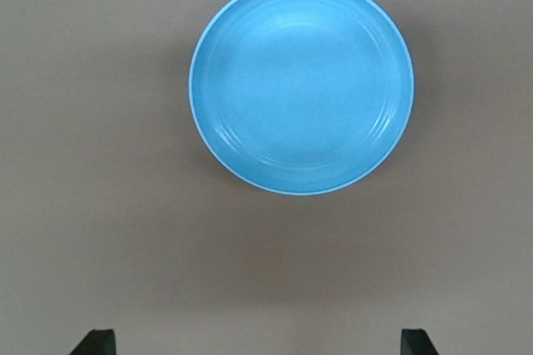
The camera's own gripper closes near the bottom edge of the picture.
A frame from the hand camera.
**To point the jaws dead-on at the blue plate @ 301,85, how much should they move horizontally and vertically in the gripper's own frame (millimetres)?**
Right: 20 millimetres, then up: 103 millimetres.

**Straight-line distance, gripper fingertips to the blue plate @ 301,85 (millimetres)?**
304 millimetres.

